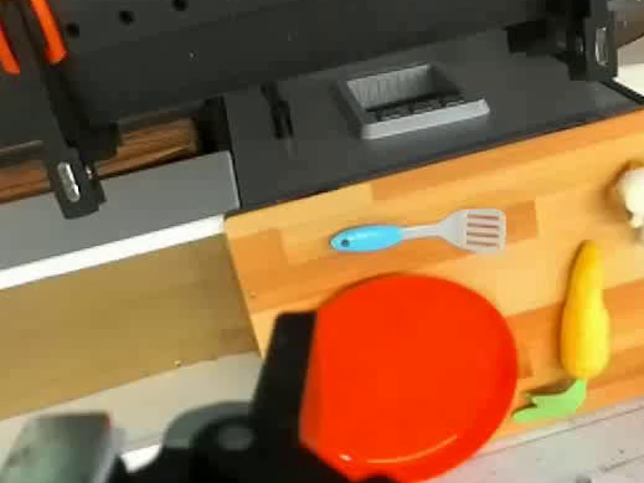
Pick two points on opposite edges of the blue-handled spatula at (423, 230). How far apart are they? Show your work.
Real span: about 12.7 cm
Endpoints: (344, 230), (506, 230)
Apparent span = 506 - 344 = 162 px
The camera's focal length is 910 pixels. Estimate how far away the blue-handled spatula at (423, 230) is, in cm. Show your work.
Depth = focal length * real span / apparent span = 910 * 12.7 / 162 = 71.3 cm
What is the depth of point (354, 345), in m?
0.691
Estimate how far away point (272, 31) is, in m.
0.457
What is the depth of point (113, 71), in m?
0.446
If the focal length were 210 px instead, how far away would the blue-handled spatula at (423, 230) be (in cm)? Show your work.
Depth = focal length * real span / apparent span = 210 * 12.7 / 162 = 16.5 cm
